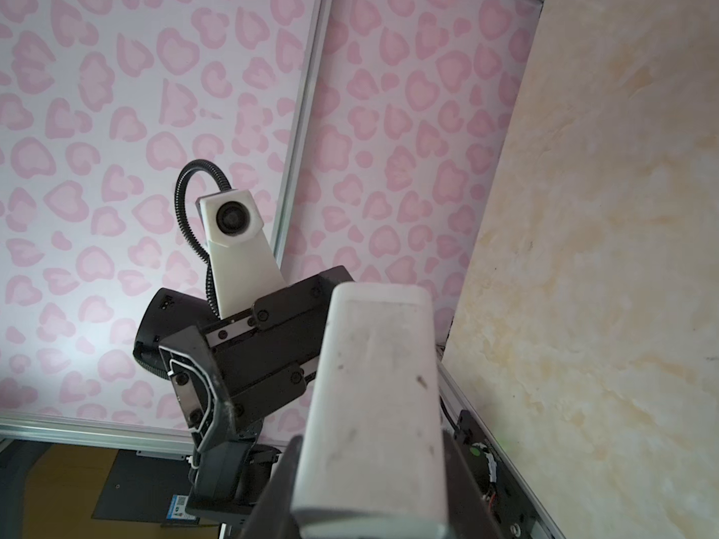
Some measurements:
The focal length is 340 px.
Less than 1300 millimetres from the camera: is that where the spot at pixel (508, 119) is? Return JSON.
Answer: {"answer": true}
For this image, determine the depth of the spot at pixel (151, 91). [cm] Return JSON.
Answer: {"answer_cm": 62.6}
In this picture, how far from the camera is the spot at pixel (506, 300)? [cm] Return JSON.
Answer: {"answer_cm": 55.6}
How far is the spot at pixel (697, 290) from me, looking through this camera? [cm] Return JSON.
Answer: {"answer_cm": 29.3}
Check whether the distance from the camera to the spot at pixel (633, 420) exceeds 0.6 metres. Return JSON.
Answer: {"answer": false}
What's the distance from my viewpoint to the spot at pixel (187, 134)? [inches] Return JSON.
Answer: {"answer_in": 25.6}
